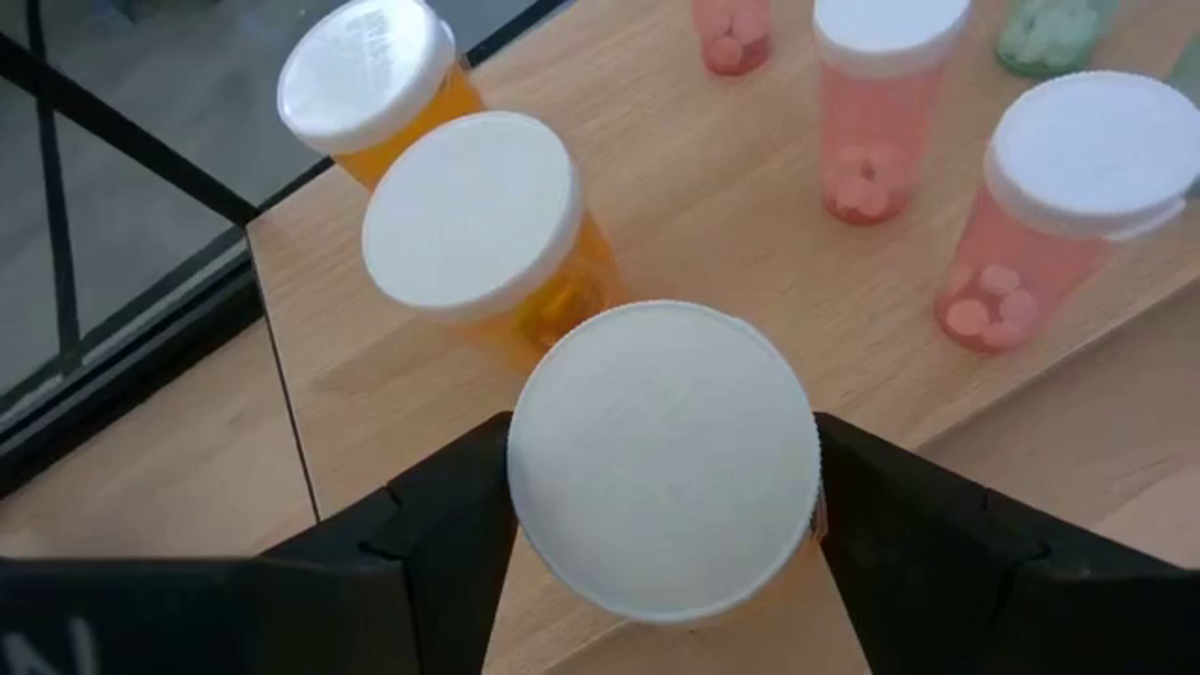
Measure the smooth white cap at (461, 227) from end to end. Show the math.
Physical size: about 4.3 cm
Edge pixels: (384, 289), (564, 145)
Size in the image = sqrt((564 - 384)^2 + (289 - 145)^2) = 231 px
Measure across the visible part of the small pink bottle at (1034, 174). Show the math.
Physical size: about 2.8 cm
Edge pixels: (996, 129), (1104, 259)
Size in the image = sqrt((1104 - 996)^2 + (259 - 129)^2) = 169 px
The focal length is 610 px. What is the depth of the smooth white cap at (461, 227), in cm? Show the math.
Depth = focal length * physical size / size in the image = 610 * 4.3 / 231 = 11.4 cm
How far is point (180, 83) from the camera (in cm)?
197.5
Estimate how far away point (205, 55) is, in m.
2.000
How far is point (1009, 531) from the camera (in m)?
0.063
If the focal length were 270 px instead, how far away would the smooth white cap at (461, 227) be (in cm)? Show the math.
Depth = focal length * physical size / size in the image = 270 * 4.3 / 231 = 5.0 cm
